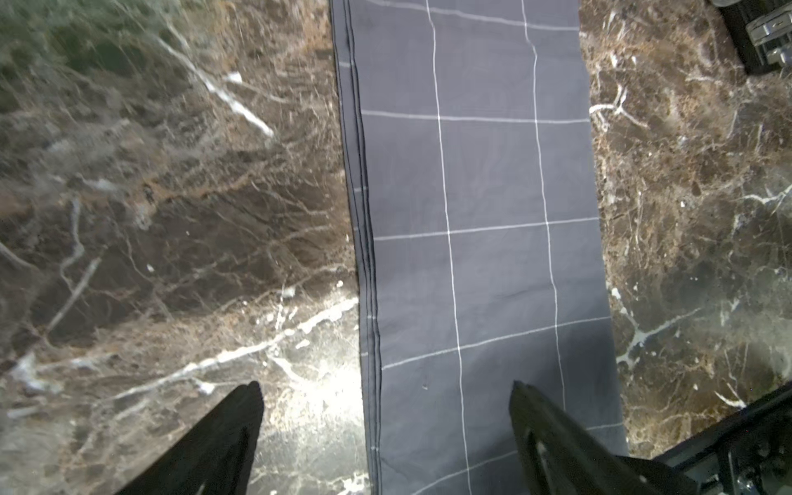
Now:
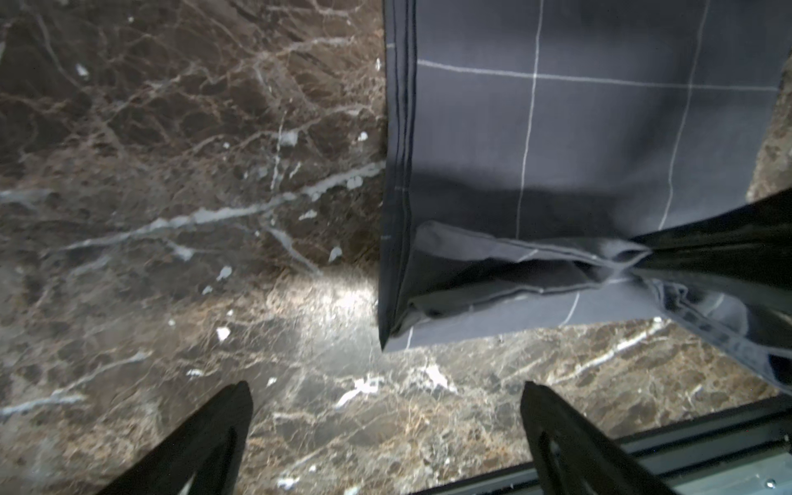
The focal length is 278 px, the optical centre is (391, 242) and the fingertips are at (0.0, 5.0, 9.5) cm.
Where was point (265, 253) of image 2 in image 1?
[270, 378]
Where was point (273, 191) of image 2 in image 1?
[277, 330]
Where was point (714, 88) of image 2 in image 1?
[561, 222]
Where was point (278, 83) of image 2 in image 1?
[282, 258]
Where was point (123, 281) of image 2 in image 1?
[156, 419]
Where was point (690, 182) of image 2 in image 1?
[565, 281]
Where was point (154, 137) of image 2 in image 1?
[194, 304]
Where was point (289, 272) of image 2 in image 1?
[288, 391]
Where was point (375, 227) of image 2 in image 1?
[352, 346]
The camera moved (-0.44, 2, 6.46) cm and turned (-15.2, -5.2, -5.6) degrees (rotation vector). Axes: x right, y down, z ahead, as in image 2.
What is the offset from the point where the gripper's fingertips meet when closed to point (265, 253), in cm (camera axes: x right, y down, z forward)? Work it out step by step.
In image 1: (270, 378)
Lens distortion: small
Without the rotation = (270, 378) rotated by (15.2, 5.2, 5.6) degrees = (299, 283)
Disparity in x = 299 - 265 = 34 px
Pixels from centre = 299 - 391 = -92 px
Depth = (focal length · move right - pixels from centre · move ahead) / disparity = (278 · (-0.44) - (-92) · 6.46) / 34 = (-122.32 - (-594.32)) / 34 = 472 / 34 = 13.9 cm
Right of the camera = (x - centre x) · depth / focal length = (265 - 391) · 13.9 / 278 = -6.3 cm
Down from the camera = (y - centre y) · depth / focal length = (253 - 242) · 13.9 / 278 = 0.6 cm
From the fingertips = (right, down, depth) - fingertips = (-6.3, 0.6, 13.9) - (0.0, 5.0, 9.5) = (-6.3, -4.4, 4.4) cm
Between the fingers? no
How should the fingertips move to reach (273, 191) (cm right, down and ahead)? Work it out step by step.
In image 1: (277, 330)
Lens distortion: small, but non-square pixels can throw off triangulation
Depth by eye ≈ 13.3 cm
Right of the camera = (x - centre x) · depth / focal length = (273 - 391) · 13.3 / 278 = -5.6 cm
Down from the camera = (y - centre y) · depth / focal length = (191 - 242) · 13.3 / 278 = -2.4 cm
From the fingertips = (right, down, depth) - fingertips = (-5.6, -2.4, 13.3) - (0.0, 5.0, 9.5) = (-5.6, -7.4, 3.8) cm
Between the fingers? no
